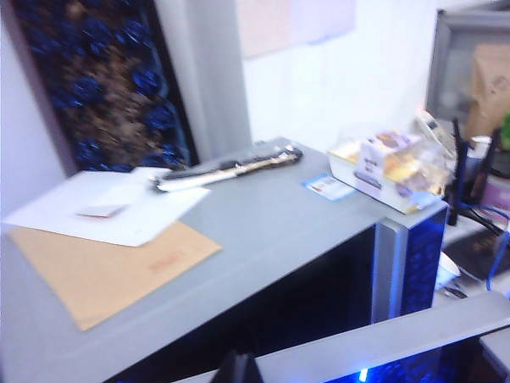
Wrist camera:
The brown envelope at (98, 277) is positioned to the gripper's left.
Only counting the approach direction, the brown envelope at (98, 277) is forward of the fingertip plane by 22 centimeters.
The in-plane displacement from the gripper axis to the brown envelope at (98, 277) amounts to 17 centimeters to the left and 16 centimeters down.
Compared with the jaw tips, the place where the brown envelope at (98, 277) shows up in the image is higher.
